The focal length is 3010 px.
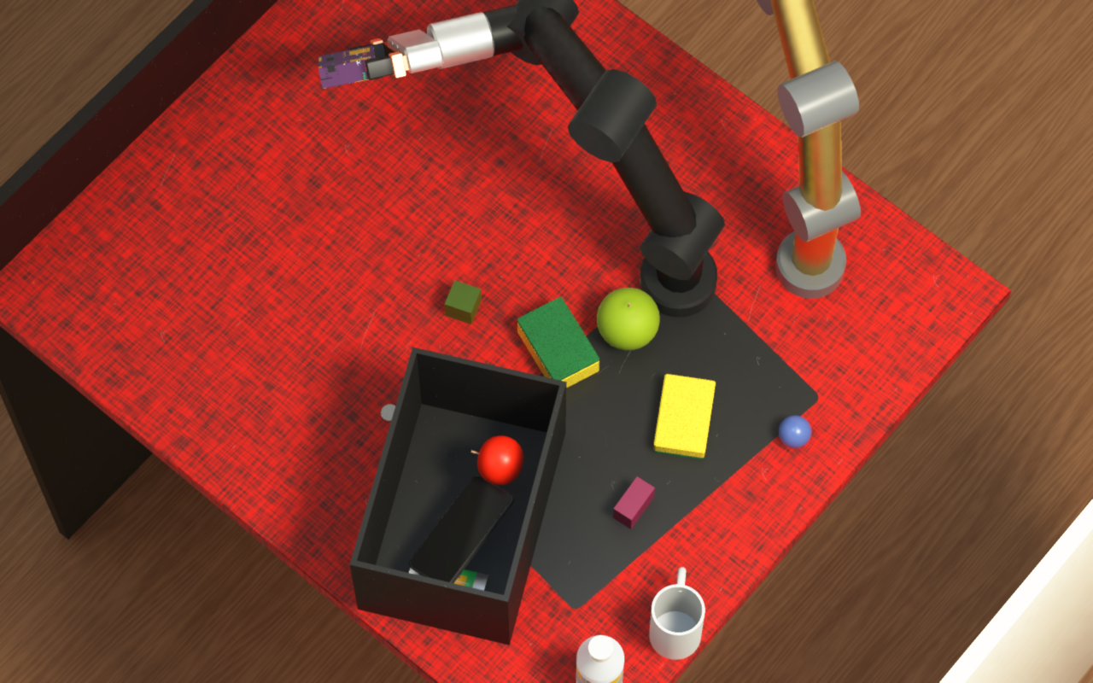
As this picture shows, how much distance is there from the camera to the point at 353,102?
413.6cm

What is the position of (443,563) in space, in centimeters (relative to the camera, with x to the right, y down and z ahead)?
(-13.0, 28.0, 379.7)

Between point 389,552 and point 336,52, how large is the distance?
0.741 m

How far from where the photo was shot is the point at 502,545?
3871 mm

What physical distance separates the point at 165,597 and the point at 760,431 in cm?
128.4

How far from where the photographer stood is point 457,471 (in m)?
3.913

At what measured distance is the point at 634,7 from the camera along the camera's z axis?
17.241ft

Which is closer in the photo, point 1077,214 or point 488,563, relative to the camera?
point 488,563

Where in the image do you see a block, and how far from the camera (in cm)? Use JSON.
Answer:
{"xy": [634, 503], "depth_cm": 386.1}

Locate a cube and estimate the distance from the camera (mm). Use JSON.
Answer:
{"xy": [463, 302], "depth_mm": 3973}

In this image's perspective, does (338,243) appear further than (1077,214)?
No

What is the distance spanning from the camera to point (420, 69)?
3.971 metres

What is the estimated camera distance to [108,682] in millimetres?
4760

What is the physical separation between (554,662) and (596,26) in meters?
0.926

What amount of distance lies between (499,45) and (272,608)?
119.6 cm

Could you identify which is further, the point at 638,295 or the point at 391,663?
the point at 391,663

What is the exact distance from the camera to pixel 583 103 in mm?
3699

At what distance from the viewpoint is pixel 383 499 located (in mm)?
3801

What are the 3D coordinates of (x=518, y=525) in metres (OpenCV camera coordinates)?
(-0.036, 0.237, 3.883)
